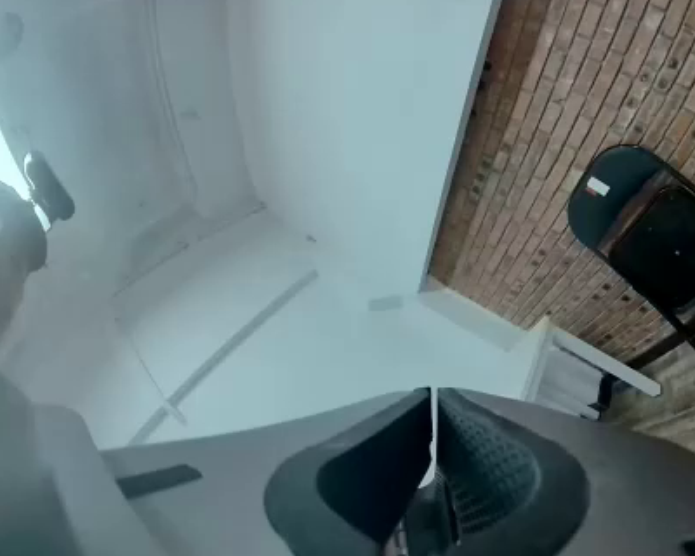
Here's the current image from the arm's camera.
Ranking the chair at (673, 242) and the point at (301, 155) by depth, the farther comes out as the point at (301, 155).
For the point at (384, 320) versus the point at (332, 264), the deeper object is the point at (332, 264).
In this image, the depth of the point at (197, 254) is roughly 1.98 metres.
